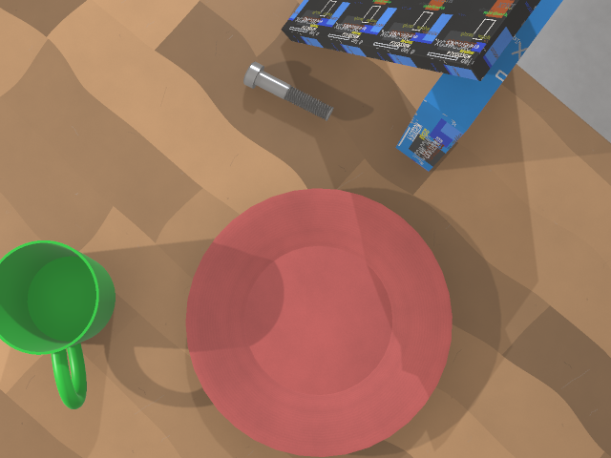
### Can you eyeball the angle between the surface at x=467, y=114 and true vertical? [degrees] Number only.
90

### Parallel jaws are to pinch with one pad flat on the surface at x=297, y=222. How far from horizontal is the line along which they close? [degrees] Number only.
74

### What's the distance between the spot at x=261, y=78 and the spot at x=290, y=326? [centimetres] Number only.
18

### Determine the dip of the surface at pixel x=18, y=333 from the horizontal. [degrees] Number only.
86

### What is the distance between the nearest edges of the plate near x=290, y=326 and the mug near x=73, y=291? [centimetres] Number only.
5

